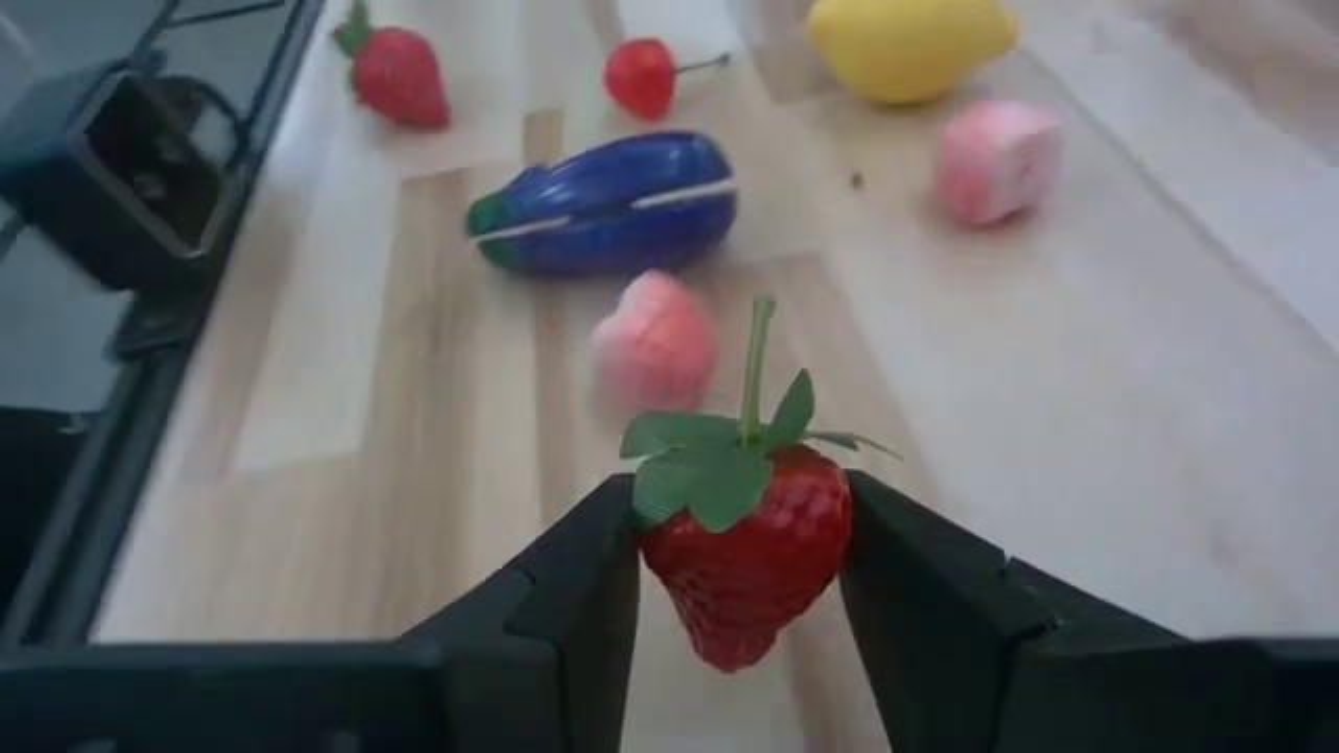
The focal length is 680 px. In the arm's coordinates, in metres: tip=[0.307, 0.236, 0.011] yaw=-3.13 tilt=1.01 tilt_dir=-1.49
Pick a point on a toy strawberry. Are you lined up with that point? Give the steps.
Toy strawberry: pixel (745, 549)
Spot straight below the gripper: (738, 496)
Error right in the image ≈ 0.001 m
Error up in the image ≈ -0.014 m
Image right, in the arm's axes = (cos(yaw), sin(yaw)) = (cos(-3.13), sin(-3.13)) = (-1.000, -0.012)
Image up, in the arm's axes = (-sin(yaw), cos(yaw)) = (0.012, -1.000)
Move = error right × image right + error up × image up = 0.001 × (-1.000, -0.012) + (-0.014) × (0.012, -1.000) = (-0.001, 0.014) m
New position = tip + move = (0.307, 0.236) + (-0.001, 0.014) = (0.306, 0.250) m
Distance to move = √((-0.001)² + 0.014²) = 0.014 m
Lined up (within 0.02 m)? 0.014 < 0.02, so yes
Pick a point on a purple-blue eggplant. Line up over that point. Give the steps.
Purple-blue eggplant: pixel (603, 203)
Spot straight below the gripper: (738, 496)
Error right in the image ≈ -0.030 m
Error up in the image ≈ 0.087 m
Image right, in the arm's axes = (cos(yaw), sin(yaw)) = (cos(-3.13), sin(-3.13)) = (-1.000, -0.012)
Image up, in the arm's axes = (-sin(yaw), cos(yaw)) = (0.012, -1.000)
Move = error right × image right + error up × image up = -0.030 × (-1.000, -0.012) + 0.087 × (0.012, -1.000) = (0.031, -0.087) m
New position = tip + move = (0.307, 0.236) + (0.031, -0.087) = (0.338, 0.149) m
Distance to move = √(0.031² + (-0.087)²) = 0.092 m
Lined up before moving (within 0.02 m)? 0.092 ≥ 0.02, so no
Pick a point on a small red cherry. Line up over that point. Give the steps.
Small red cherry: pixel (641, 76)
Spot straight below the gripper: (738, 496)
Error right in the image ≈ -0.024 m
Error up in the image ≈ 0.163 m
Image right, in the arm's axes = (cos(yaw), sin(yaw)) = (cos(-3.13), sin(-3.13)) = (-1.000, -0.012)
Image up, in the arm's axes = (-sin(yaw), cos(yaw)) = (0.012, -1.000)
Move = error right × image right + error up × image up = -0.024 × (-1.000, -0.012) + 0.163 × (0.012, -1.000) = (0.026, -0.163) m
New position = tip + move = (0.307, 0.236) + (0.026, -0.163) = (0.333, 0.073) m
Distance to move = √(0.026² + (-0.163)²) = 0.165 m
Lined up before moving (within 0.02 m)? 0.165 ≥ 0.02, so no
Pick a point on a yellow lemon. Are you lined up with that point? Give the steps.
Yellow lemon: pixel (909, 42)
Spot straight below the gripper: (738, 496)
Error right in the image ≈ 0.058 m
Error up in the image ≈ 0.149 m
Image right, in the arm's axes = (cos(yaw), sin(yaw)) = (cos(-3.13), sin(-3.13)) = (-1.000, -0.012)
Image up, in the arm's axes = (-sin(yaw), cos(yaw)) = (0.012, -1.000)
Move = error right × image right + error up × image up = 0.058 × (-1.000, -0.012) + 0.149 × (0.012, -1.000) = (-0.056, -0.150) m
New position = tip + move = (0.307, 0.236) + (-0.056, -0.150) = (0.251, 0.086) m
Distance to move = √((-0.056)² + (-0.150)²) = 0.160 m
Lined up (within 0.02 m)? 0.160 ≥ 0.02, so no
